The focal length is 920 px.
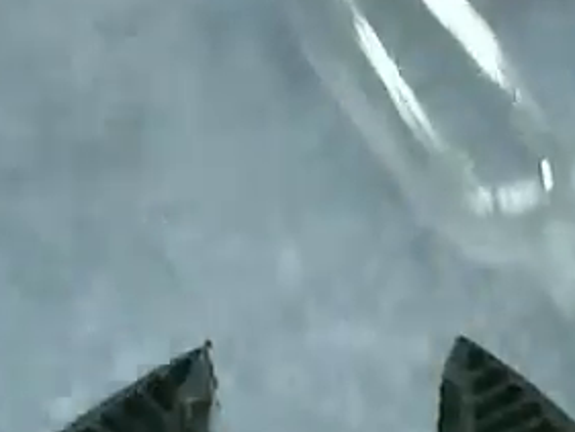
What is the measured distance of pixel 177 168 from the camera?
0.739 ft

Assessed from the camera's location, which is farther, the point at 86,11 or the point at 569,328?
the point at 86,11

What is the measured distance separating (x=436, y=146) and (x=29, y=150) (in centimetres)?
10.1

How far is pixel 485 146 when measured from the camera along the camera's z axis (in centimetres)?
21.4

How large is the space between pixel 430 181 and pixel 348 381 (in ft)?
0.166

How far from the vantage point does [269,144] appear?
222mm

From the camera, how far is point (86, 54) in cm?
23.0

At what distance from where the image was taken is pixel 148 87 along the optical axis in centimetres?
22.7

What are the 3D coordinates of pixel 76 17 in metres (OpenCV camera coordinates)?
(-0.053, -0.050, 0.231)

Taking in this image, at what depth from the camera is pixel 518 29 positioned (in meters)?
0.214

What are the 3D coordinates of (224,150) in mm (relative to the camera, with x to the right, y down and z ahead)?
(-15, -16, 224)

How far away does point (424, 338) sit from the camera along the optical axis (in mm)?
214

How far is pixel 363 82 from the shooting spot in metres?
0.219

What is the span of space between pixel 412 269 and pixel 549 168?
38 millimetres

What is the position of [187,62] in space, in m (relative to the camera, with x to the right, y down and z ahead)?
(-0.025, -0.038, 0.226)

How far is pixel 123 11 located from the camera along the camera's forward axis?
23.0 cm

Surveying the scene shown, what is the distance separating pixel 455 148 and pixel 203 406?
0.114m

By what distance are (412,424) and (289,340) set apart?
0.113 ft

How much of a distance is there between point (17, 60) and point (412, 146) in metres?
0.101
